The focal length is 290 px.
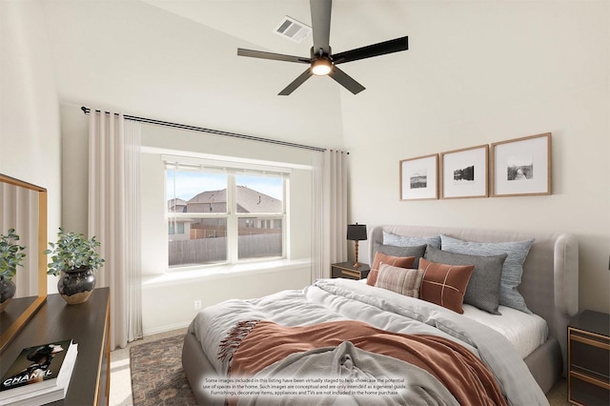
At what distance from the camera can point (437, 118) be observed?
129 inches

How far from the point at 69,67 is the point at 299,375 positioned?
124 inches

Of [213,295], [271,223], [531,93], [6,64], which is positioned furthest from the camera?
[271,223]

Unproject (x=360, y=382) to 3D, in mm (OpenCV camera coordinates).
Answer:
(235, 758, 1204)

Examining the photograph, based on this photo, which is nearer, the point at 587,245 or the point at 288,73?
the point at 587,245

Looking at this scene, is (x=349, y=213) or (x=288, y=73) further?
(x=349, y=213)

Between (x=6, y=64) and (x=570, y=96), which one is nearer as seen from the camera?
(x=6, y=64)

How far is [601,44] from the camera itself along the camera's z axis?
2.04 m

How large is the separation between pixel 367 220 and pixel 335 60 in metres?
2.68

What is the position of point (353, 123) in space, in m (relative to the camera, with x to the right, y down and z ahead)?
(0.70, -1.16, 4.15)

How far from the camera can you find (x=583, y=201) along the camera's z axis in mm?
2320

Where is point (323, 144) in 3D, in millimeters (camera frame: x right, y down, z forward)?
(290, -916, 4457)

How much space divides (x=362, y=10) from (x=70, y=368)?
117 inches

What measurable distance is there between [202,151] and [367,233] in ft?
8.36

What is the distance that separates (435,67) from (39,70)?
3.26 meters

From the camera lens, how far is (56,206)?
254 centimetres

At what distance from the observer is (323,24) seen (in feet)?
6.16

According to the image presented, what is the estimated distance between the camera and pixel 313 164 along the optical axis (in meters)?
4.40

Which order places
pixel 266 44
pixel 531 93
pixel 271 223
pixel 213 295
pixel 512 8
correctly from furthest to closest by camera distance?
pixel 271 223 → pixel 213 295 → pixel 266 44 → pixel 531 93 → pixel 512 8

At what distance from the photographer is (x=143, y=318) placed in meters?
3.18

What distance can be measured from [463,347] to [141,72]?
11.2 ft

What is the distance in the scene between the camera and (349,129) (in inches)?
169

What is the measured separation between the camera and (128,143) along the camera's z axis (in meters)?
3.03
